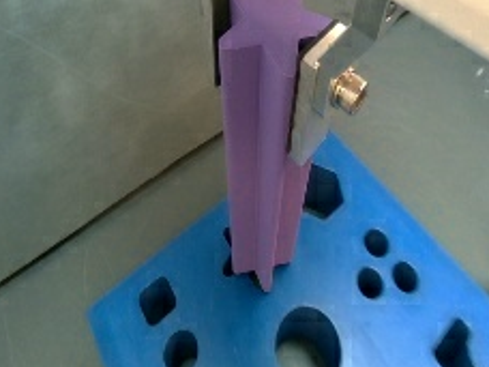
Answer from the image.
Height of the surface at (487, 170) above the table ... 0.0 centimetres.
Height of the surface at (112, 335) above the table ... 4.9 centimetres.
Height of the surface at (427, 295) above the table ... 5.0 centimetres.
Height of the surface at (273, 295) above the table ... 5.0 centimetres.
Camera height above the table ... 27.2 centimetres.
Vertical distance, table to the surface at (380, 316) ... 5.0 centimetres.
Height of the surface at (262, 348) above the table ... 5.0 centimetres.
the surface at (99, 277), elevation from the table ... 0.0 centimetres.
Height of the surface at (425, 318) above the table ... 5.0 centimetres.
